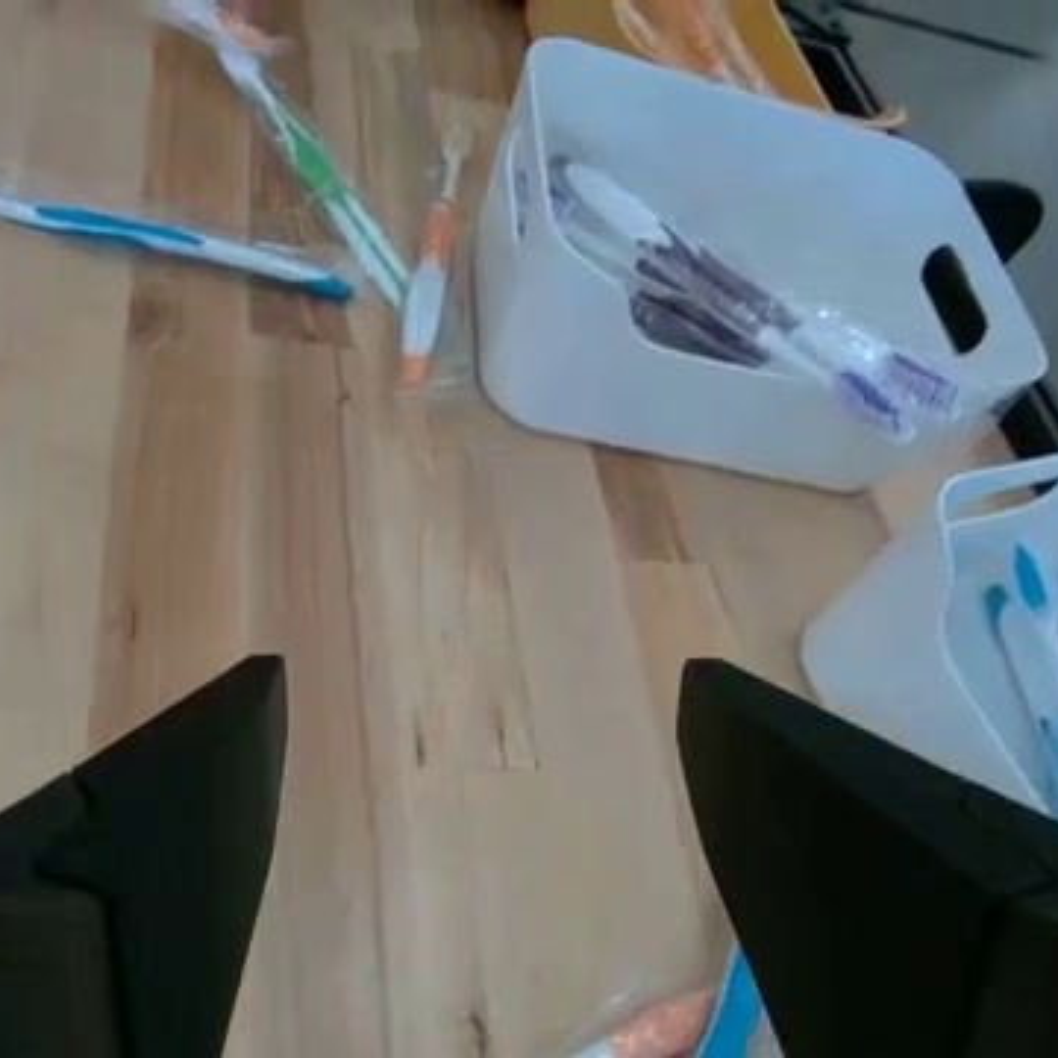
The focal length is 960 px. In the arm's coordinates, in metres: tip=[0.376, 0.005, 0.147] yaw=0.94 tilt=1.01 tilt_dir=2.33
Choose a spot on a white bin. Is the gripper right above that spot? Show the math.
White bin: pixel (745, 280)
Going straight down, the gripper lands at: (256, 975)
Error right in the image ≈ 0.157 m
Error up in the image ≈ 0.242 m
Image right, in the arm's axes = (cos(yaw), sin(yaw)) = (cos(0.94), sin(0.94)) = (0.590, 0.808)
Image up, in the arm's axes = (-sin(yaw), cos(yaw)) = (-0.808, 0.590)
Move = error right × image right + error up × image up = 0.157 × (0.590, 0.808) + 0.242 × (-0.808, 0.590) = (-0.103, 0.270) m
Target = tip + move = (0.376, 0.005) + (-0.103, 0.270) = (0.273, 0.275) m
Distance to move = √((-0.103)² + 0.270²) = 0.289 m
Lined up (within 0.02 m)? 0.289 ≥ 0.02, so no
